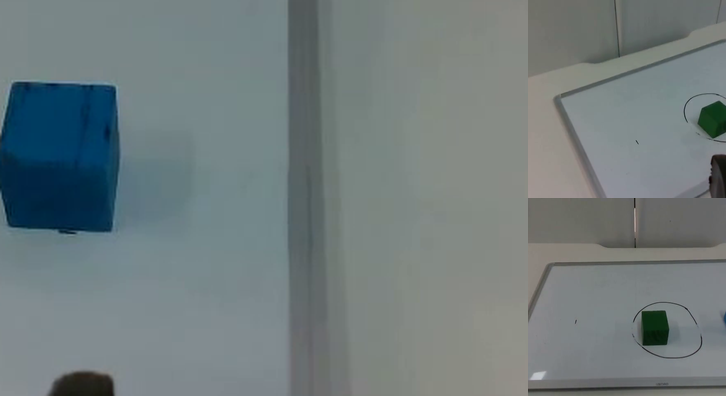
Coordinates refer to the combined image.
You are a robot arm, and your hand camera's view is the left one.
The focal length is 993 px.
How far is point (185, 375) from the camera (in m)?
0.43
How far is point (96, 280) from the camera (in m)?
0.46
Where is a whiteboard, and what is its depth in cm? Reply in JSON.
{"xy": [296, 162], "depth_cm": 50.2}
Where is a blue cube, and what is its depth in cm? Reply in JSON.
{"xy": [59, 156], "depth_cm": 43.6}
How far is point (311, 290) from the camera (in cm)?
45.4
